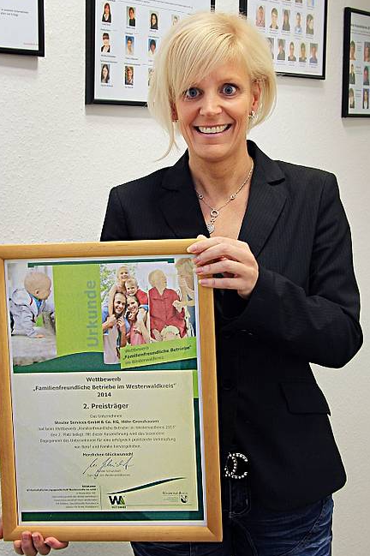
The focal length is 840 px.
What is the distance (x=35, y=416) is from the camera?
1457mm

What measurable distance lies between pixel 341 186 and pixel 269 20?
2.13 ft

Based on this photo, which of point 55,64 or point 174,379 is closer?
point 174,379

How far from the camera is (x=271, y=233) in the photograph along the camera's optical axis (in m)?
1.54

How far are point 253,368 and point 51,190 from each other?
68cm

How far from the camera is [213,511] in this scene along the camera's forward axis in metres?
1.44

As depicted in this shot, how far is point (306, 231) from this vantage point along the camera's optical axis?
5.06ft

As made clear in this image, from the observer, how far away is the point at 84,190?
6.55 feet

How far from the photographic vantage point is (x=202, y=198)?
1599 mm

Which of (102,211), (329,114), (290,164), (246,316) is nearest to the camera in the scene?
(246,316)

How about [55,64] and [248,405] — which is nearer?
[248,405]

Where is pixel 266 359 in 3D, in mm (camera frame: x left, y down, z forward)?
(-150, 149, 1541)

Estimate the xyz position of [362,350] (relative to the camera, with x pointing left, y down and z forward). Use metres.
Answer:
(-0.65, 0.26, 3.06)

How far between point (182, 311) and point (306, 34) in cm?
154

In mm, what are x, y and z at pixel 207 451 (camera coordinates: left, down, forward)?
(-39, 296, 1440)

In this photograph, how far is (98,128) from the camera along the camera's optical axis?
201cm

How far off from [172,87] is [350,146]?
4.94 ft

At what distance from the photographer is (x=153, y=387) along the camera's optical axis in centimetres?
144

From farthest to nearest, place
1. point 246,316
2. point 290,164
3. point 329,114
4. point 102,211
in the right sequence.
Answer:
point 329,114 → point 102,211 → point 290,164 → point 246,316

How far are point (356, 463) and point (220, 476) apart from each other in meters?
1.71

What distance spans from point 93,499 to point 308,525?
415 mm

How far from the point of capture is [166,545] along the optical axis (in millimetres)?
1586
